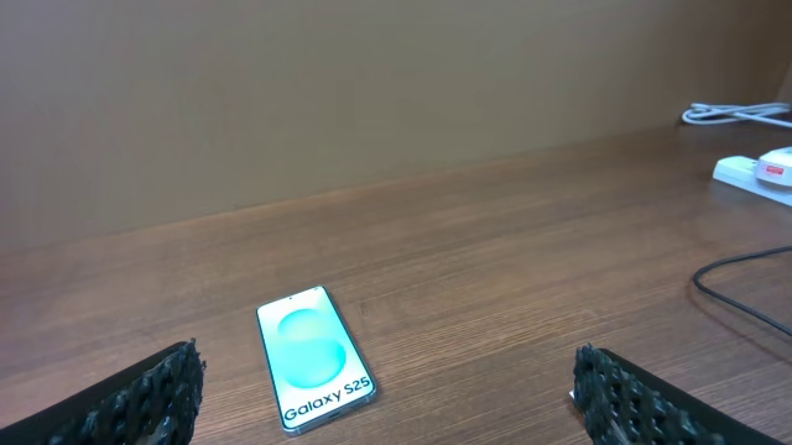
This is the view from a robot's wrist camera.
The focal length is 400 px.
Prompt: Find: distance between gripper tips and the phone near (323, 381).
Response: Roughly 9.0 in.

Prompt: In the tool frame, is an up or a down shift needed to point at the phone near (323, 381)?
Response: Down.

